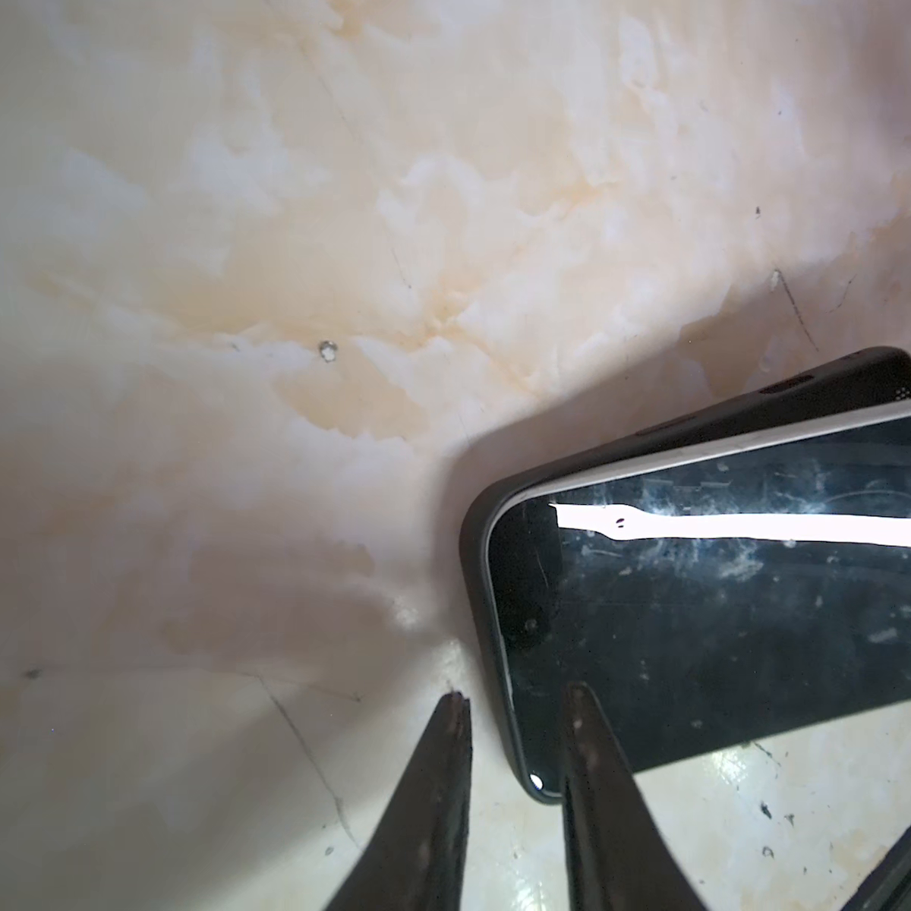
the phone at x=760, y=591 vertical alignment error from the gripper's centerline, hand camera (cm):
0.3 up
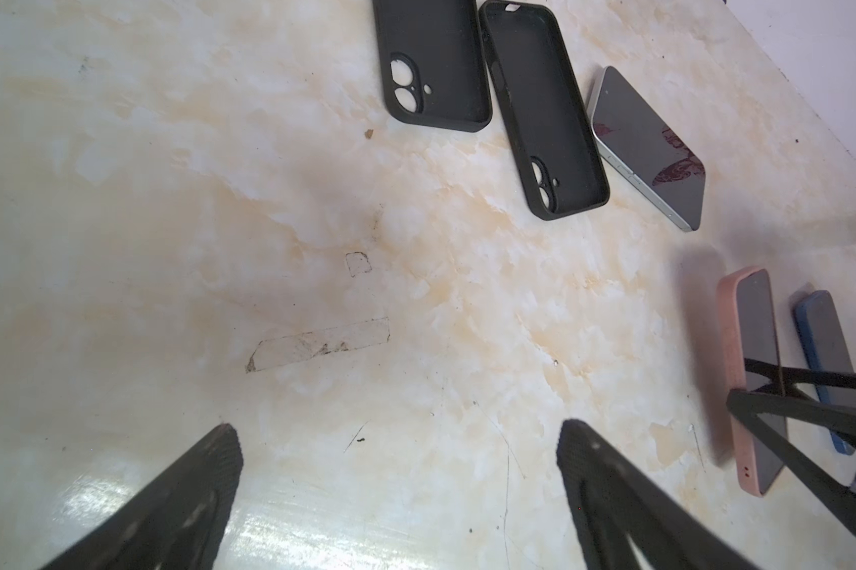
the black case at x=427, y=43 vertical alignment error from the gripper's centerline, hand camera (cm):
10.2 up
